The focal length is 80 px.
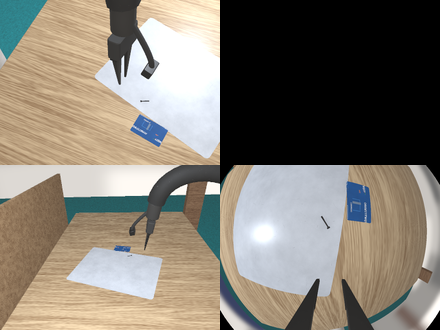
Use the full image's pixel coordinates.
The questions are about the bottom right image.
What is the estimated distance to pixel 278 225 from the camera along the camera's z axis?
11.7cm

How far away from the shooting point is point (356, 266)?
157 mm

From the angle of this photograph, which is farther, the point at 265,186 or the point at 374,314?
the point at 374,314

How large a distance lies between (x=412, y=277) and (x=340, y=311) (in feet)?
1.434

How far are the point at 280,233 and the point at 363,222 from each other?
0.158 metres

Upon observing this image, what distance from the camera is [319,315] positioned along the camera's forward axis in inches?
7.01

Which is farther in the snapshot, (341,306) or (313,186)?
(341,306)

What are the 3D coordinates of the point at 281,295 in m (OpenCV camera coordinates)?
(-0.123, 0.123, 0.147)

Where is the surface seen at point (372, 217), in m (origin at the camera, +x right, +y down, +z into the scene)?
(0.088, -0.062, 0.140)

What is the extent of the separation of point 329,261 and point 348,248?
1.66 inches

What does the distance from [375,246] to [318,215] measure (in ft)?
0.439

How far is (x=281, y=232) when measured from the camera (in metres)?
0.121

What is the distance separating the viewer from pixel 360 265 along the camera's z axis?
158 millimetres

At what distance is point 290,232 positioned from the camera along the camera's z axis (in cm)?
12.4

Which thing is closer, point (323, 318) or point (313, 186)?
point (313, 186)

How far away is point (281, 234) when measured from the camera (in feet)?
0.399

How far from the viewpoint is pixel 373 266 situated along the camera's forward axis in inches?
6.50
